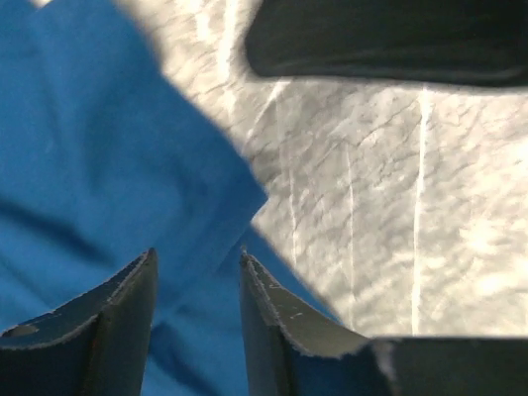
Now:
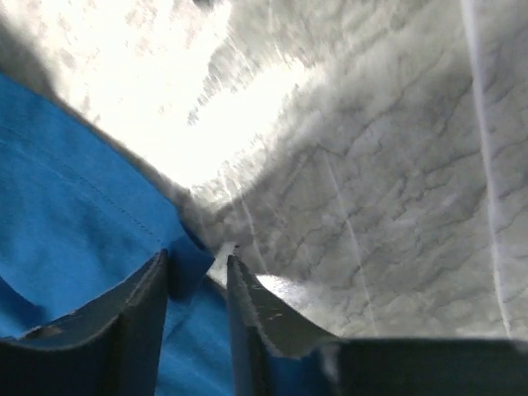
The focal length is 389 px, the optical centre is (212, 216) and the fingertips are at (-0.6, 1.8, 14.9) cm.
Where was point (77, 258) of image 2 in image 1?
[156, 198]
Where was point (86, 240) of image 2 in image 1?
[172, 181]
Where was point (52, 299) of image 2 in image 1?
[120, 234]
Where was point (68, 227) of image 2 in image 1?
[157, 171]
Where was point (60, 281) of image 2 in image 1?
[137, 217]
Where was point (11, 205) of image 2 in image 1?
[111, 148]
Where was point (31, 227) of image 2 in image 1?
[122, 169]
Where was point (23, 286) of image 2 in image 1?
[98, 221]
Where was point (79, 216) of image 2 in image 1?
[169, 163]
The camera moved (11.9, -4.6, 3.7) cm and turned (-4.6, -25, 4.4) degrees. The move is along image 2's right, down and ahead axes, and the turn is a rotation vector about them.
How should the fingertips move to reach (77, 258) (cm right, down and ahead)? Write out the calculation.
Match in image 1: (156, 198)
Lens distortion: small
With the camera's turn undone = (156, 198) rotated by (4.6, 25, -4.4) degrees = (327, 163)
Parallax in x = 327 − 77 = 250 px
Pixels from centre = 327 − 212 = 115 px
Depth = (focal length × move right − pixels from centre × move ahead) / parallax = (389 × 11.9 − 115 × 3.7) / 250 = (4629.1 − 425.5) / 250 = 4203.6 / 250 = 16.8 cm
Right of the camera = (x − centre x) × depth / focal length = (77 − 212) × 16.8 / 389 = -5.8 cm
Down from the camera = (y − centre y) × depth / focal length = (258 − 216) × 16.8 / 389 = 1.8 cm
Offset = (right, down, depth) − fingertips = (-5.8, 1.8, 16.8) − (-0.6, 1.8, 14.9) = (-5.2, 0.0, 1.9) cm
Between the fingers? no
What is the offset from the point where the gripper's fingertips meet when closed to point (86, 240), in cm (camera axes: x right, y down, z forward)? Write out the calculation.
Match in image 1: (172, 181)
Lens distortion: small
With the camera's turn undone = (172, 181) rotated by (4.6, 25, -4.4) degrees = (343, 143)
Parallax in x = 343 − 86 = 257 px
Pixels from centre = 343 − 212 = 131 px
Depth = (focal length × move right − pixels from centre × move ahead) / parallax = (389 × 11.9 − 131 × 3.7) / 257 = (4629.1 − 484.7) / 257 = 4144.4 / 257 = 16.1 cm
Right of the camera = (x − centre x) × depth / focal length = (86 − 212) × 16.1 / 389 = -5.2 cm
Down from the camera = (y − centre y) × depth / focal length = (240 − 216) × 16.1 / 389 = 1.0 cm
Offset = (right, down, depth) − fingertips = (-5.2, 1.0, 16.1) − (-0.6, 1.8, 14.9) = (-4.6, -0.8, 1.2) cm
Between the fingers? maybe
